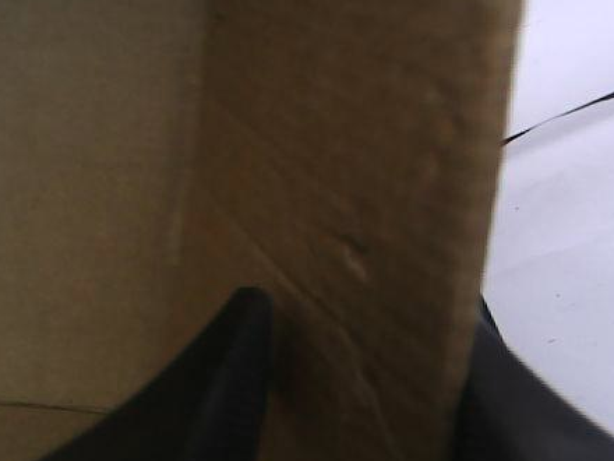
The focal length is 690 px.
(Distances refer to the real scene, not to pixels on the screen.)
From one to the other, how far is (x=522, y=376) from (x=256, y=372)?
0.04 metres

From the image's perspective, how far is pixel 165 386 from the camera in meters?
0.09

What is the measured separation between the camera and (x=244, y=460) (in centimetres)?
10.7

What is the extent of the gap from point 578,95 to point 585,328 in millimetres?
101

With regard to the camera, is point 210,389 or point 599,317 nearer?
point 210,389

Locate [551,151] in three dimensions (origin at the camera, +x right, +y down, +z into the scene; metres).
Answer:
(0.101, -0.032, 0.279)

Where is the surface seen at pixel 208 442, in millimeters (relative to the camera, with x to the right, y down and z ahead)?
(-11, 23, 78)

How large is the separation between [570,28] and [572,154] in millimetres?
56

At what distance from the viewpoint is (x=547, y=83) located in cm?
25.1

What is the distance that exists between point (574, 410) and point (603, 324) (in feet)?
0.76

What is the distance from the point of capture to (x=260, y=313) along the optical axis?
0.364 feet

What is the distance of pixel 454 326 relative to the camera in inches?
3.84

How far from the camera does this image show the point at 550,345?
0.30 m

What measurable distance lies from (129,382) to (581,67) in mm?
190

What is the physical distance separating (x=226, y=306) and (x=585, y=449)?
0.185 ft

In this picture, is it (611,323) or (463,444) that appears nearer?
(463,444)

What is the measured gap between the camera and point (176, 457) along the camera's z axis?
2.89 inches

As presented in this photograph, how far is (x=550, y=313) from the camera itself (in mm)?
294

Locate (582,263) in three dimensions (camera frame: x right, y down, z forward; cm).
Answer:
(11.6, 1.4, 29.0)

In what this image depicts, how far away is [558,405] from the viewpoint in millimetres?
85

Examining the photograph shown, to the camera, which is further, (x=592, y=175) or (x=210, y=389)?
(x=592, y=175)
